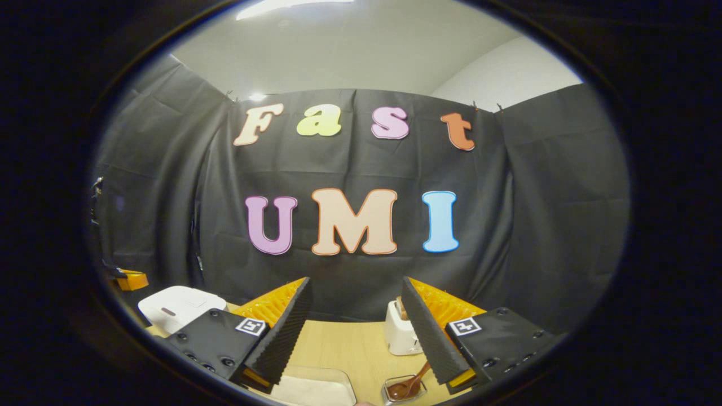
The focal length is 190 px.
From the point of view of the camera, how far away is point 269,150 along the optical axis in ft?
2.58

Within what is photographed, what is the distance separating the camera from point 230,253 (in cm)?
70.7

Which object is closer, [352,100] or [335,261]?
[335,261]

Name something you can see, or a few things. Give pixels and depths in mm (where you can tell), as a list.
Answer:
- rice cooker (174, 307)
- wooden spoon (409, 386)
- toaster (401, 332): 377 mm

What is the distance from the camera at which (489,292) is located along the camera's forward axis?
2.266ft

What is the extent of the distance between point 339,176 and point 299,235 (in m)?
0.35

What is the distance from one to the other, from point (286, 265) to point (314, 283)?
0.517ft

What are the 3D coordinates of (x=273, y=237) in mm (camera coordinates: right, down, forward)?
(-399, 153, 750)

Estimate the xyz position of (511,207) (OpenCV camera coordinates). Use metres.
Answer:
(0.848, 0.001, 0.770)

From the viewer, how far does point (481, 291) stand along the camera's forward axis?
2.295 feet

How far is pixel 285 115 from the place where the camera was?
32.47 inches

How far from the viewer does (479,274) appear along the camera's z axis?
715 mm

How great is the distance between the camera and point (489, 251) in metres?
0.73

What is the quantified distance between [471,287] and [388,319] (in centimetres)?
50.5

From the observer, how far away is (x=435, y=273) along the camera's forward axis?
0.73m

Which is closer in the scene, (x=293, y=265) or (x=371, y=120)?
(x=293, y=265)

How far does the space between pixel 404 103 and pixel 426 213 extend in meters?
0.80

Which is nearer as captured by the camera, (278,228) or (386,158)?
(278,228)
